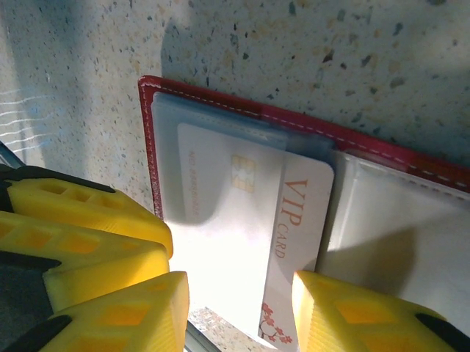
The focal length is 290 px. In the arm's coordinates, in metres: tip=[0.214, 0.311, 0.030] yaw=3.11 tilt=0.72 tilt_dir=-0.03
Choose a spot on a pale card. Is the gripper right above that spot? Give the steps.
Pale card: at (242, 220)
Where the gripper would land: (265, 263)
Gap right in the image ≈ -0.010 m
Gap up in the image ≈ 0.014 m
Image right, in the arm's axes = (cos(yaw), sin(yaw)) = (cos(3.11), sin(3.11)) = (-1.000, 0.032)
Image up, in the arm's axes = (-sin(yaw), cos(yaw)) = (-0.032, -1.000)
Move = gap right × image right + gap up × image up = -0.010 × (-1.000, 0.032) + 0.014 × (-0.032, -1.000) = (0.010, -0.014) m
New position = tip + move = (0.214, 0.311) + (0.010, -0.014) = (0.224, 0.297) m
Length of the move = √(0.010² + (-0.014)²) = 0.017 m
Lined up (within 0.02 m)? 0.017 < 0.02, so yes
